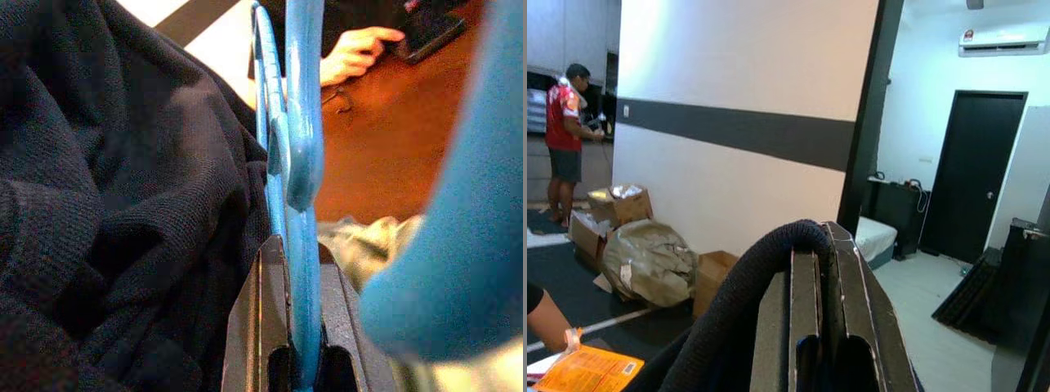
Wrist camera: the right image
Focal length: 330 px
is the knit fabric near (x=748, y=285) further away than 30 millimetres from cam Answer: Yes
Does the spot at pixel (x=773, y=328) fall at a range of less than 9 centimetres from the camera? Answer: Yes
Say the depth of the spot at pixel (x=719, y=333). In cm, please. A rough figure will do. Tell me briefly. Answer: Measured from the camera, the spot at pixel (x=719, y=333) is 8 centimetres away.
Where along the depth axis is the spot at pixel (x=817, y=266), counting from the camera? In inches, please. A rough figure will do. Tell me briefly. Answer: Relative to the camera, the spot at pixel (x=817, y=266) sits at a depth of 3 inches.
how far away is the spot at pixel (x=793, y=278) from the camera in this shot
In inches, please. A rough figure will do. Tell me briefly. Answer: From where the picture was taken, the spot at pixel (x=793, y=278) is about 3 inches away.
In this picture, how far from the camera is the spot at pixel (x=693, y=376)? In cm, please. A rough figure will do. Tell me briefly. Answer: Along the camera's viewing axis, the spot at pixel (x=693, y=376) is 8 centimetres out.
